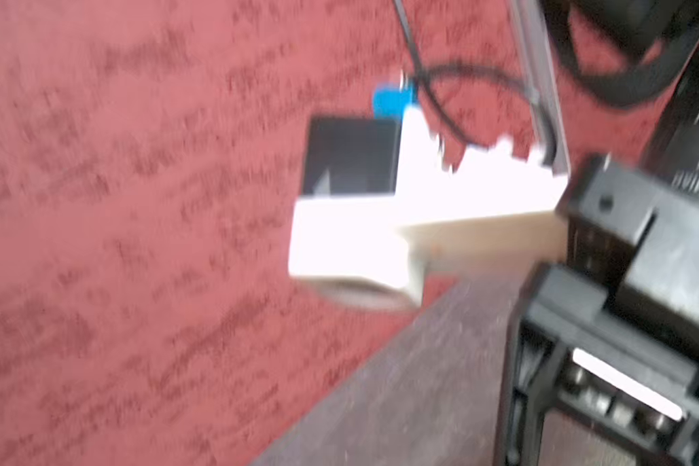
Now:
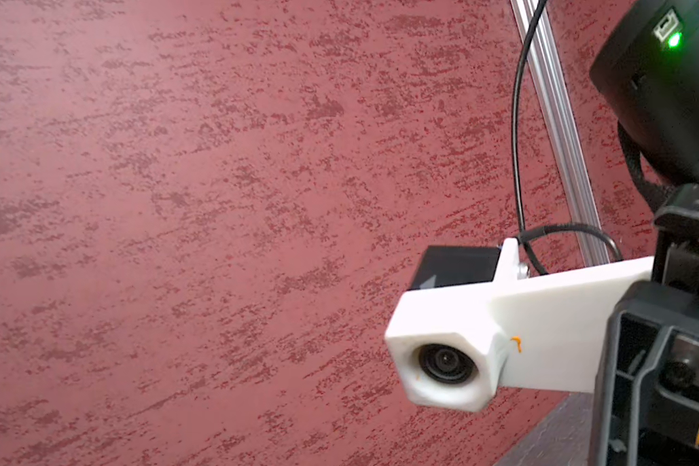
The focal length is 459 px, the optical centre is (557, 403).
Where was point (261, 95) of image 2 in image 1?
out of view
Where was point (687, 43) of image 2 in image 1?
moved
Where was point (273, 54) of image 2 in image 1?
out of view
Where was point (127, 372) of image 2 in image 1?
out of view
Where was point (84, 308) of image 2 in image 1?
out of view
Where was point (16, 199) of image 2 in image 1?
out of view
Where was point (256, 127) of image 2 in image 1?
out of view
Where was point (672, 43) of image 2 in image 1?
out of view
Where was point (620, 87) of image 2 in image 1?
moved
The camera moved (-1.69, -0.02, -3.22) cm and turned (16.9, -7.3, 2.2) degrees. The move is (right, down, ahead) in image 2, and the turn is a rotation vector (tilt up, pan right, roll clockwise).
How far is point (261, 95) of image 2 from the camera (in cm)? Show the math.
Same point in image 1: out of view, so can't triangulate
Estimated depth ≈ 44.6 cm
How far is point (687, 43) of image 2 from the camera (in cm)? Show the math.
Same point in image 1: it moved, so can't triangulate
Estimated depth ≈ 13.9 cm
